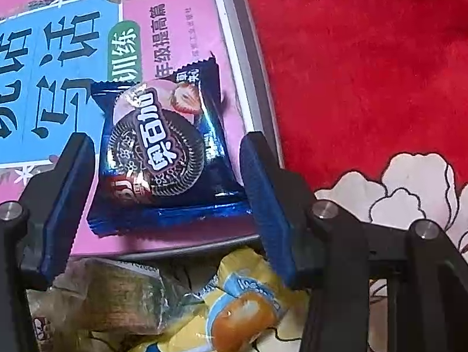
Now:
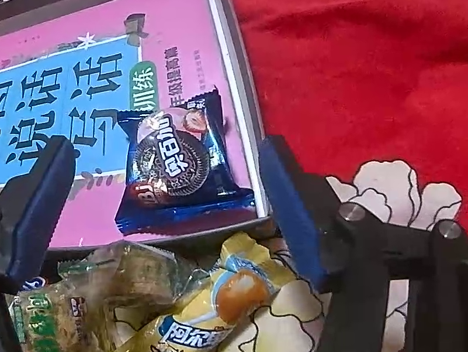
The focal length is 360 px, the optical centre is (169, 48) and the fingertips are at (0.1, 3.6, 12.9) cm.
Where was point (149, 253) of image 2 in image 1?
[127, 274]
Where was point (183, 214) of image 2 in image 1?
[171, 217]
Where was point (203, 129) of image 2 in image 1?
[196, 110]
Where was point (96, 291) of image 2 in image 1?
[63, 317]
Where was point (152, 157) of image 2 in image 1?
[132, 144]
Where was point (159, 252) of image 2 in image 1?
[139, 270]
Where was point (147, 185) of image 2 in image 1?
[125, 180]
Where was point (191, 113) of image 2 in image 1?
[182, 88]
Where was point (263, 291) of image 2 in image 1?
[270, 317]
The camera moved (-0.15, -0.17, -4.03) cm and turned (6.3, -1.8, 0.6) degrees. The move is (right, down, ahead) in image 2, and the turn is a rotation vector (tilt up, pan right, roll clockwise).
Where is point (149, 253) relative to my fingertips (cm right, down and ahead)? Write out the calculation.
In image 1: (127, 274)
Lens distortion: significant, but it mostly cancels in the depth
Without the rotation = (127, 274) rotated by (-6.3, 1.8, -0.6) degrees = (138, 333)
Disparity in y = 333 - 253 = 80 px
Pixels from centre = 333 - 48 = 285 px
Depth = (focal length · move down - pixels from centre · move ahead) / disparity = (360 · (-0.17) - 285 · (-4.03)) / 80 = (-61.2 - (-1148.55)) / 80 = 1087.35 / 80 = 13.6 cm
Right of the camera ≈ -0.9 cm
Down from the camera ≈ 8.8 cm
Offset = (right, down, depth) - fingertips = (-0.9, 8.8, 13.6) - (0.1, 3.6, 12.9) = (-1.0, 5.2, 0.7) cm
Between the fingers? no
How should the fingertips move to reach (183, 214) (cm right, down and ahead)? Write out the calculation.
In image 1: (171, 217)
Lens distortion: significant, but it mostly cancels in the depth
Without the rotation = (171, 217) rotated by (-6.3, 1.8, -0.6) degrees = (185, 268)
Disparity in y = 268 - 214 = 54 px
Pixels from centre = 268 - 48 = 220 px
Depth = (focal length · move down - pixels from centre · move ahead) / disparity = (360 · (-0.17) - 220 · (-4.03)) / 54 = (-61.2 - (-886.6)) / 54 = 825.4 / 54 = 15.3 cm
Right of the camera ≈ 0.6 cm
Down from the camera ≈ 7.6 cm
Offset = (right, down, depth) - fingertips = (0.6, 7.6, 15.3) - (0.1, 3.6, 12.9) = (0.5, 4.0, 2.4) cm
Between the fingers? no
